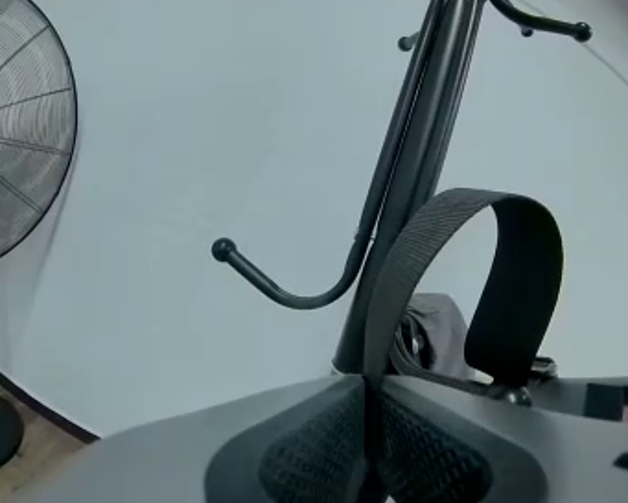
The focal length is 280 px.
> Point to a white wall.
column 181, row 105
